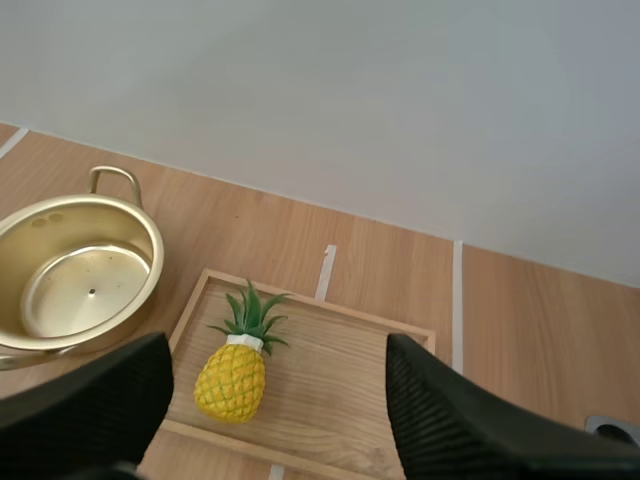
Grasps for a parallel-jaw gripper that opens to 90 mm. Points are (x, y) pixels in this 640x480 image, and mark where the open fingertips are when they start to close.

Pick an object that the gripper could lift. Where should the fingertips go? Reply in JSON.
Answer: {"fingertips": [[208, 345], [277, 360]]}

